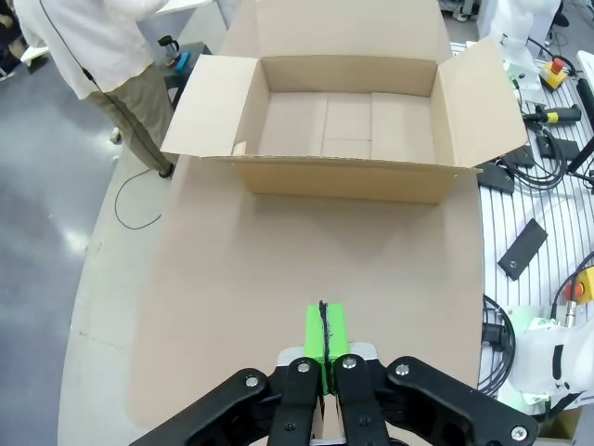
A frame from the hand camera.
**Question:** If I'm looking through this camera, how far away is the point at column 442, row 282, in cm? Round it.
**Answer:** 51 cm

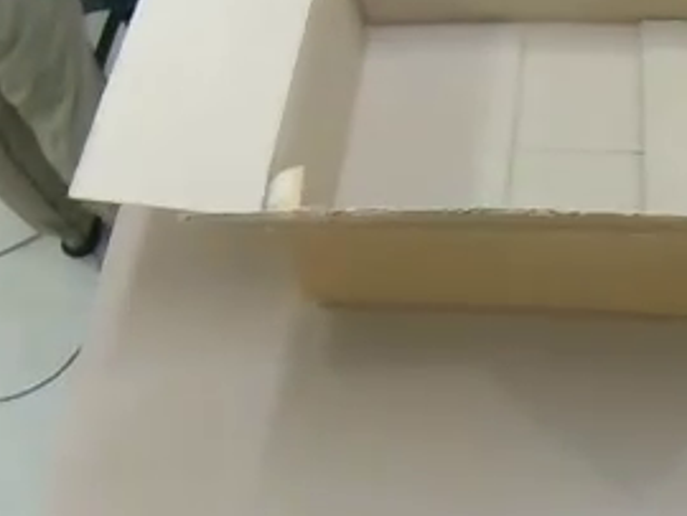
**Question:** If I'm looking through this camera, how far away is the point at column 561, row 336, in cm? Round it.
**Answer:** 57 cm

